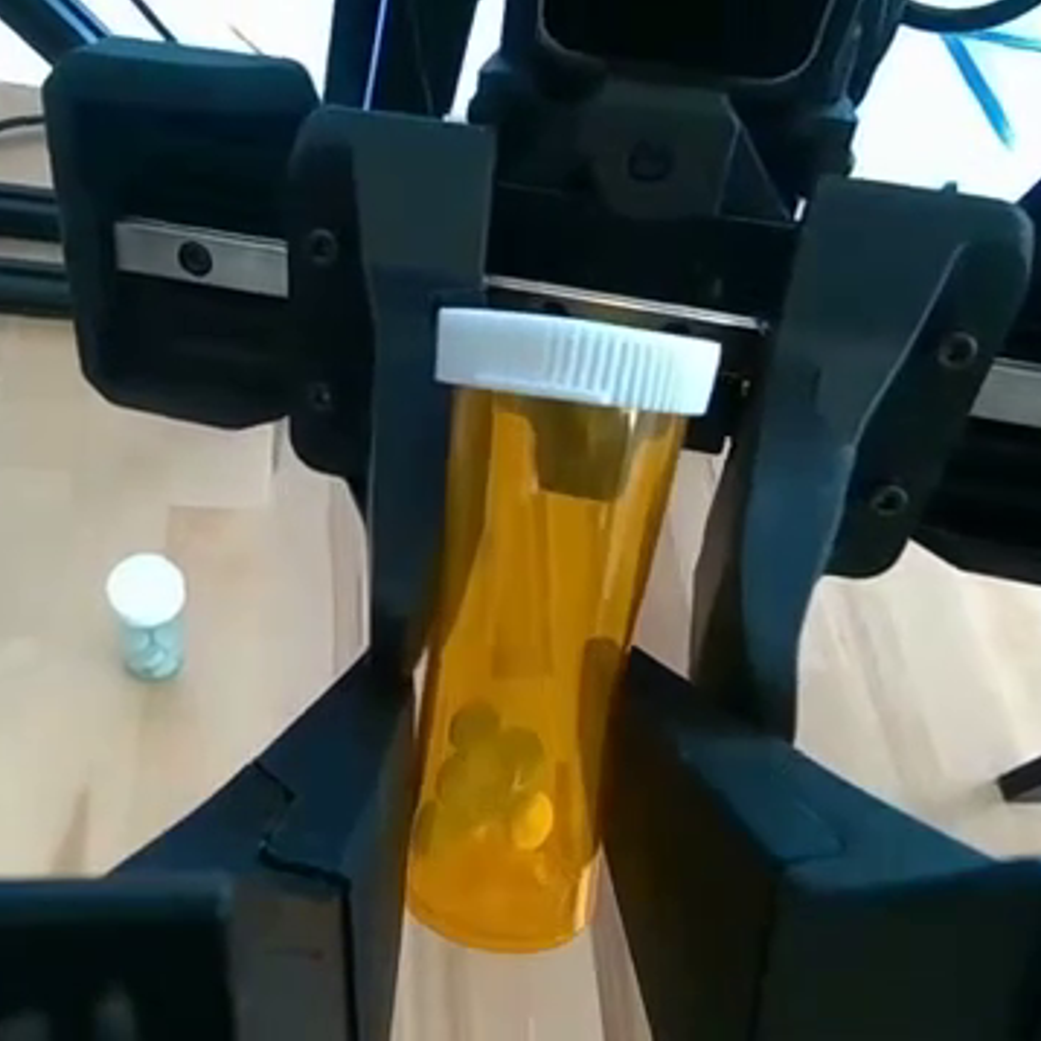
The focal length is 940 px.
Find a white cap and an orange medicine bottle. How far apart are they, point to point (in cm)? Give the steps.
White cap: at (510, 353), depth ≈ 8.8 cm
Orange medicine bottle: at (583, 391), depth ≈ 8.8 cm
Difference in the image plane ≈ 0.8 cm
Depth difference = 8.8 − 8.8 = 0.0 cm
Straight-line distance = √(difference in the image plane² + depth difference²) = √(0.8² + 0.0²) = 0.8 cm
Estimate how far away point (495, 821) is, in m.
0.10
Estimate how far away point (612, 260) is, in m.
0.14
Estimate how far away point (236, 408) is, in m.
0.17
